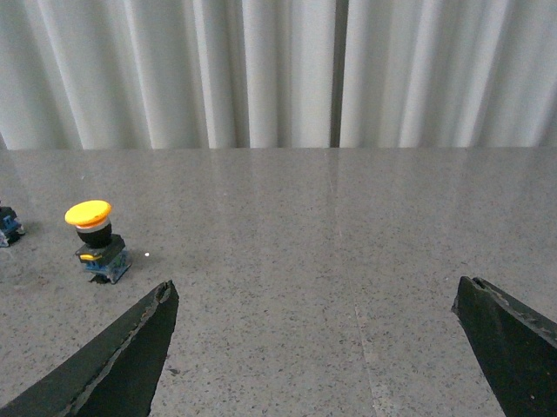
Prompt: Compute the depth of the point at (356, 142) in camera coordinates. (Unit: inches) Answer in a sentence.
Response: From where the picture was taken, the point at (356, 142) is about 27.3 inches away.

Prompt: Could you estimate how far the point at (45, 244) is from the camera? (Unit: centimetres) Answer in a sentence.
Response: Relative to the camera, the point at (45, 244) sits at a depth of 40.3 centimetres.

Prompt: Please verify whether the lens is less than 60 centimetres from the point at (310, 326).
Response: yep

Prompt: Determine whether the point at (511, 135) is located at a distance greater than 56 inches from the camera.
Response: nope

